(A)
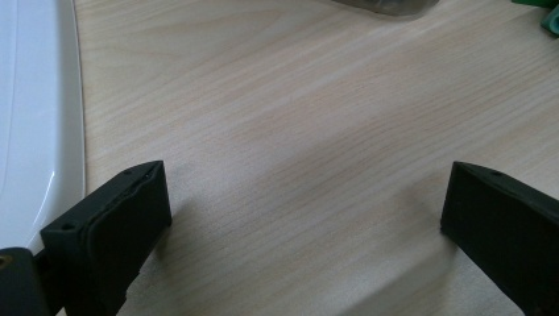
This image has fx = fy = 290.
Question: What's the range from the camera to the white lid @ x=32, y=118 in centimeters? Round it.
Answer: 10 cm, roughly.

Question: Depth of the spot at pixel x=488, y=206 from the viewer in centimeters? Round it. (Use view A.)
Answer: It's 7 cm away.

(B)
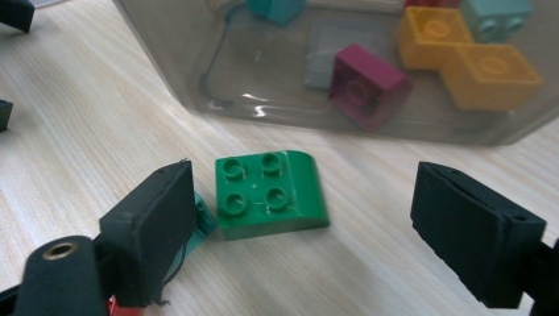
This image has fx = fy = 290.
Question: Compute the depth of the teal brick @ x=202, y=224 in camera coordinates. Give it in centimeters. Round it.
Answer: Depth: 13 cm.

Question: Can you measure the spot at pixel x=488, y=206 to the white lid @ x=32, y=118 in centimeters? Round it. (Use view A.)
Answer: They're about 15 cm apart.

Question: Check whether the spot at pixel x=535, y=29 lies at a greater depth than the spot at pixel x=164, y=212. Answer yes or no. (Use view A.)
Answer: yes

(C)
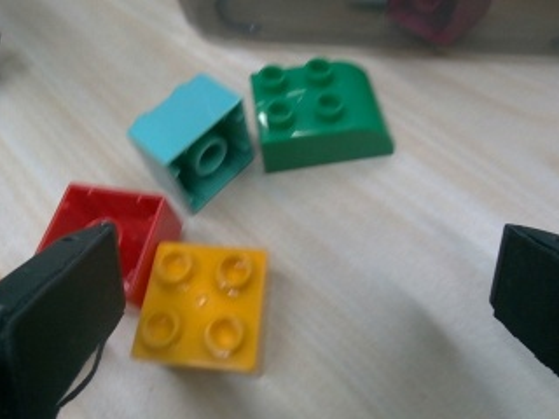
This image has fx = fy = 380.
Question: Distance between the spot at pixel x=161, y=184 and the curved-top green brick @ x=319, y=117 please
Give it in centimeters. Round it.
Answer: About 6 cm, straight-line.

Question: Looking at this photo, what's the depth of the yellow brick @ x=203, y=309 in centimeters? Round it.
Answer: Roughly 10 cm from the viewpoint.

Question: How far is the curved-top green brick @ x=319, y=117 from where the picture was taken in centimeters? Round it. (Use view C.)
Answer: That's 12 cm.

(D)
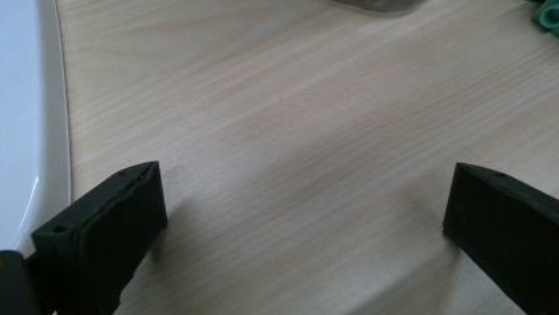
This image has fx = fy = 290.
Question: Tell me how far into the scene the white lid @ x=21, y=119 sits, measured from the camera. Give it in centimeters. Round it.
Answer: Estimated at 10 cm.

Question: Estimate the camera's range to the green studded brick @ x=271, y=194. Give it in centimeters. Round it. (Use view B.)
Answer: Estimated at 12 cm.

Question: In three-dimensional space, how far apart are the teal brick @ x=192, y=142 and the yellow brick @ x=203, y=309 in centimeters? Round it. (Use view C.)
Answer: Around 5 cm.

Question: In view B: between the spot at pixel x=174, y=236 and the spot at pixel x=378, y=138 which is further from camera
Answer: It's the spot at pixel x=378, y=138.

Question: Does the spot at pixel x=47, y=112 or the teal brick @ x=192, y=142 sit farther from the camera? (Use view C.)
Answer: Probably the spot at pixel x=47, y=112.

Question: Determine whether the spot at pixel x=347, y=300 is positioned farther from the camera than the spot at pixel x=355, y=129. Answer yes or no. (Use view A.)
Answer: no

